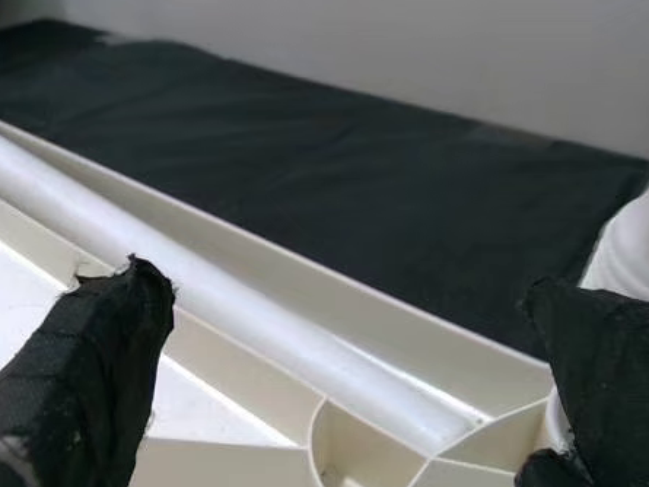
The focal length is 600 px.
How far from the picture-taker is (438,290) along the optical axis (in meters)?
0.303

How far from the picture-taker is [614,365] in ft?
0.270

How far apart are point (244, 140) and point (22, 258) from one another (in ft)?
0.632

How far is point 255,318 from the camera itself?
24.3 centimetres

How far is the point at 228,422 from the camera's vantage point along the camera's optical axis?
0.224 metres

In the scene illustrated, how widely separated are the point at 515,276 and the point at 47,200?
0.844 ft

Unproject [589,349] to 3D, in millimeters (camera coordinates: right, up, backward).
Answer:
(39, -16, -89)

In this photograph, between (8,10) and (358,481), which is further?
(8,10)

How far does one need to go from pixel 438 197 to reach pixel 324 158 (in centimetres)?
9.2

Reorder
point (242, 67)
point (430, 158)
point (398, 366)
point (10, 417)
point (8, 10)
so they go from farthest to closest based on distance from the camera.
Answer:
1. point (8, 10)
2. point (242, 67)
3. point (430, 158)
4. point (398, 366)
5. point (10, 417)

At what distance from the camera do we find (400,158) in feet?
1.416

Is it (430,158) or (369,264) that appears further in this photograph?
(430,158)

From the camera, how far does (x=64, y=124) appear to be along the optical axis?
18.57 inches

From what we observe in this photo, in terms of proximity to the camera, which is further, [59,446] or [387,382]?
[387,382]

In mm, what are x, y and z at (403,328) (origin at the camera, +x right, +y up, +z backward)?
(32, -34, -242)

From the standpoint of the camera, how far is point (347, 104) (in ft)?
1.694

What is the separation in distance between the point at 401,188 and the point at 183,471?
0.797 ft

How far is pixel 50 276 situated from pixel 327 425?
0.577 ft

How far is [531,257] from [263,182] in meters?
0.176

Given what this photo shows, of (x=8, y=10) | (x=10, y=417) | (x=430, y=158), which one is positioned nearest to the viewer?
(x=10, y=417)

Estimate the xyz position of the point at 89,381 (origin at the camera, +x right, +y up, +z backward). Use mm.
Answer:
(-28, -17, -72)

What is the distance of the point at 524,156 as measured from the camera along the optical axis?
436 mm

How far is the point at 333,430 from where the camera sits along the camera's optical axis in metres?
0.205
